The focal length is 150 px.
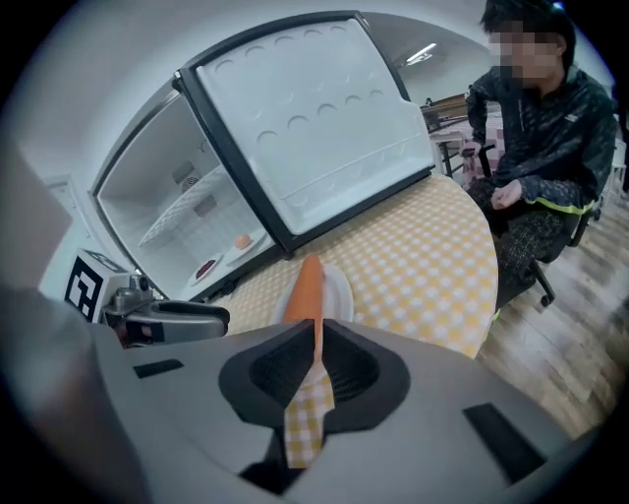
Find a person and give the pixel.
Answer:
[541,138]

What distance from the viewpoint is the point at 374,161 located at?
0.876 ft

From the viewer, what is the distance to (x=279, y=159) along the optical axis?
0.748 ft

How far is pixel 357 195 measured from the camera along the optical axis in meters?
0.254

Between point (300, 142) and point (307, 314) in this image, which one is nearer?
point (307, 314)

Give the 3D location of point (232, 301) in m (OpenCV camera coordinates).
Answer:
(-0.207, 0.136, 0.331)

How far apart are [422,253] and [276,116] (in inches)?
12.42

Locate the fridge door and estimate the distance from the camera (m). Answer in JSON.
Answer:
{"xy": [314, 117], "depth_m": 0.213}

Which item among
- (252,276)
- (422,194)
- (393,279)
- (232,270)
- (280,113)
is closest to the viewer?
(393,279)

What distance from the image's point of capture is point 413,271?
166 mm

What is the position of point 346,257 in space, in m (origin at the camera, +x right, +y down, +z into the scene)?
(0.054, 0.017, 0.256)

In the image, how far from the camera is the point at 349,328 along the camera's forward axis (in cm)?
8.6

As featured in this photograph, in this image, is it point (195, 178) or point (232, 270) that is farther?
point (195, 178)

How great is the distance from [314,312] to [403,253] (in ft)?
0.482

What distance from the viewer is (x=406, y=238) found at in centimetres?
21.4

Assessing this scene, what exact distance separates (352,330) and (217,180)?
0.483 meters

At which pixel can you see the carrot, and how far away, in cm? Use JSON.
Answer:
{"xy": [308, 288], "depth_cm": 18.5}

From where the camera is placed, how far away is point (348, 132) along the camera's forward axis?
0.227m

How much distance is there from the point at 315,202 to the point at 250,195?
12.4cm

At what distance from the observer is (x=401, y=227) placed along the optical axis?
0.239m
